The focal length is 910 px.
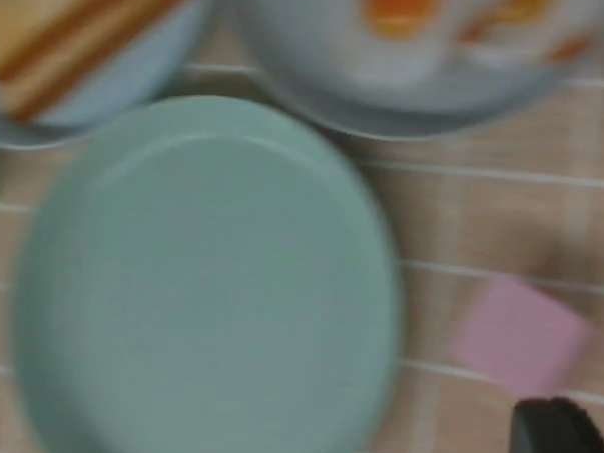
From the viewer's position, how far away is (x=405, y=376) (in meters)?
0.355

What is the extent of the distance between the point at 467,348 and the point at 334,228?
0.285 feet

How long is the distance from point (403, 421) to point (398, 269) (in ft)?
0.197

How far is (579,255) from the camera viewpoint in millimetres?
340

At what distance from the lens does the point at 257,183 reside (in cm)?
39.7

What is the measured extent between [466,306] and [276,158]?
0.344ft

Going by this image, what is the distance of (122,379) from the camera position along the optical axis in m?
0.404

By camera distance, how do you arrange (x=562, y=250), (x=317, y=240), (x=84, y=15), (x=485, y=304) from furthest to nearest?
1. (x=84, y=15)
2. (x=317, y=240)
3. (x=562, y=250)
4. (x=485, y=304)

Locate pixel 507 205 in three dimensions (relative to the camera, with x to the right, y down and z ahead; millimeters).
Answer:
(80, -8, 355)

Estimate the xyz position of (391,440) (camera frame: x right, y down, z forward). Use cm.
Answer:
(3.5, 8.3, 35.2)

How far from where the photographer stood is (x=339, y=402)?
0.361 m

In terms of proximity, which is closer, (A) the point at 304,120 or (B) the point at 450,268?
(B) the point at 450,268

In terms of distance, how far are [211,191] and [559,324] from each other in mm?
169

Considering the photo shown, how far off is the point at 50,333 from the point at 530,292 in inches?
8.86

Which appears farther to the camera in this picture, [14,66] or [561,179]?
[14,66]

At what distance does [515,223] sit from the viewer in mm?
352

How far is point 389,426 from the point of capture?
35.4 cm

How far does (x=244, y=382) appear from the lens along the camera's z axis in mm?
380

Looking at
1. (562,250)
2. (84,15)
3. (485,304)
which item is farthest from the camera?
(84,15)

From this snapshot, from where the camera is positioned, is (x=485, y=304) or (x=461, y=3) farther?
(x=461, y=3)

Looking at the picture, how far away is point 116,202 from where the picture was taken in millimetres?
423

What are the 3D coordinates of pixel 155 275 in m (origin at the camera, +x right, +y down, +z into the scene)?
(-0.066, 0.022, 0.408)

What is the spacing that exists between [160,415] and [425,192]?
0.149 metres
